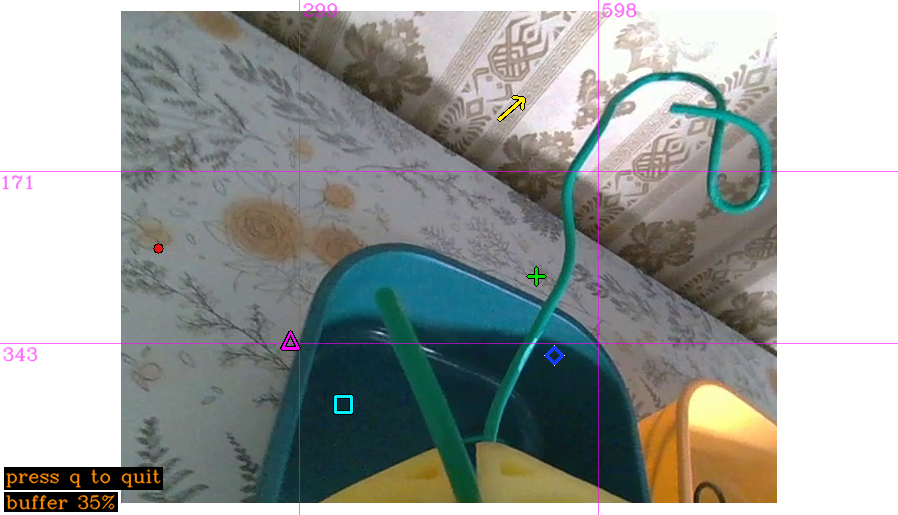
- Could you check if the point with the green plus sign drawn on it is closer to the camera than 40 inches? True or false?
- true
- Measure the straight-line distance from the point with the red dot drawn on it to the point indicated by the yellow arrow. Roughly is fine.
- 10 inches
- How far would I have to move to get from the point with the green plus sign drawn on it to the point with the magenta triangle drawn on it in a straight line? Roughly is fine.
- 8 inches
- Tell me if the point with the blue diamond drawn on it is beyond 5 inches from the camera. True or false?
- true
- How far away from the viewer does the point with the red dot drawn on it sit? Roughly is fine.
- 9 inches
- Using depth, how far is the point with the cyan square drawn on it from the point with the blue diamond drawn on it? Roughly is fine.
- 4 inches
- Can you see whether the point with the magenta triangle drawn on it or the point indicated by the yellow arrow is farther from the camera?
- the point indicated by the yellow arrow
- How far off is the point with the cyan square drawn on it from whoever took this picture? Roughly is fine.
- 9 inches
